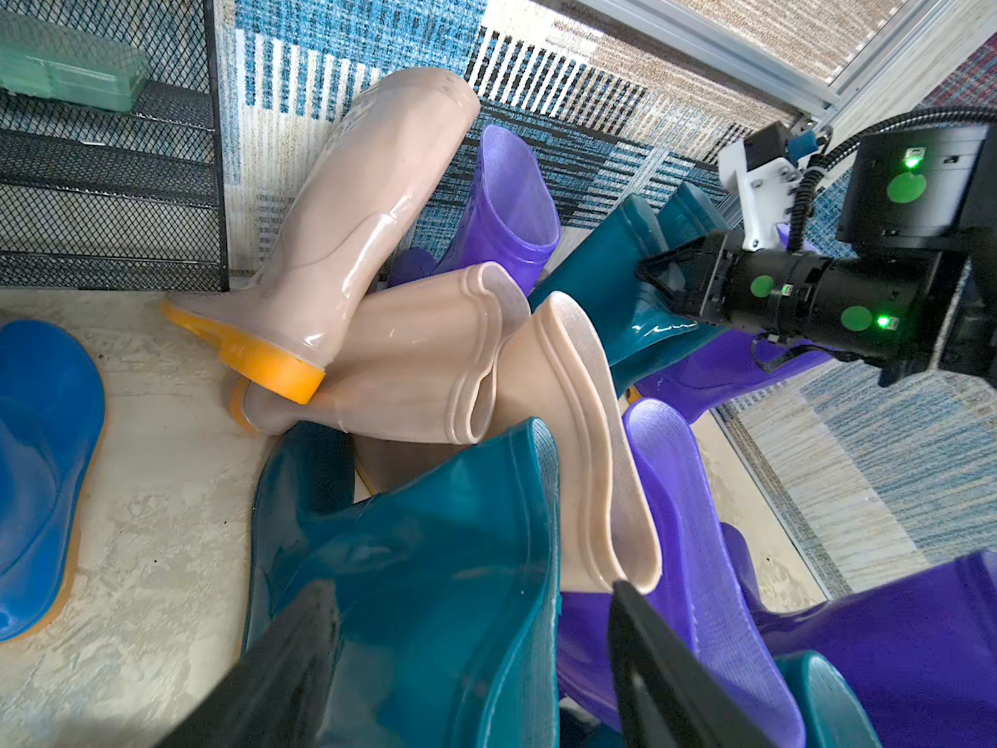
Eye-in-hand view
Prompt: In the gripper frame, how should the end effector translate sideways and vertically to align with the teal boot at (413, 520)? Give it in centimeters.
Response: Move 3.8 cm to the left and 11.2 cm down.

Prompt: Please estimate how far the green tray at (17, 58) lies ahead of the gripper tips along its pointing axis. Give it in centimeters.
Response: 18.3 cm in the pointing direction.

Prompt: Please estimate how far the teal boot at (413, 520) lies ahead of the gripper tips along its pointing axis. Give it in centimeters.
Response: 13.1 cm in the pointing direction.

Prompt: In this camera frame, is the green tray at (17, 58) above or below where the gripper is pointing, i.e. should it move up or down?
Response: The answer is up.

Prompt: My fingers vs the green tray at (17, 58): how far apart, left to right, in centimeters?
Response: It comes to 22.2 cm to the left.

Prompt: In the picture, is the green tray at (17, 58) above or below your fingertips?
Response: The green tray at (17, 58) appears above the fingertips in the picture.

